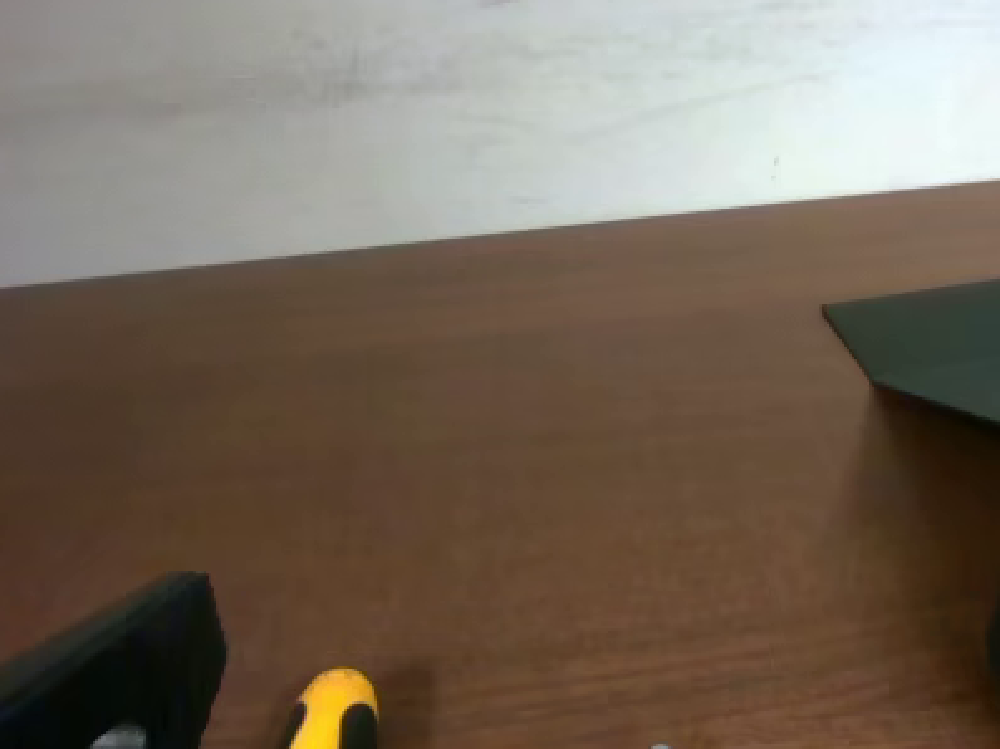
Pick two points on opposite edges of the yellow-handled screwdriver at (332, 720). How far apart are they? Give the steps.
Real size ≈ 2.5 cm
Endpoints: (292, 720), (378, 720)
Apparent size = 378 - 292 = 86 px
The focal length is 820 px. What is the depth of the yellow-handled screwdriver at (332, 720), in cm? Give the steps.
Distance = focal length * real size / apparent size = 820 * 2.5 / 86 = 23.8 cm
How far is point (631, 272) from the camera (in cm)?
55.6
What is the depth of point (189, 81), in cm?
56.6
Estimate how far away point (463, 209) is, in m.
0.628
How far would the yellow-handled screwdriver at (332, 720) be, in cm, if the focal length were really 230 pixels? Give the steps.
Distance = focal length * real size / apparent size = 230 * 2.5 / 86 = 6.7 cm
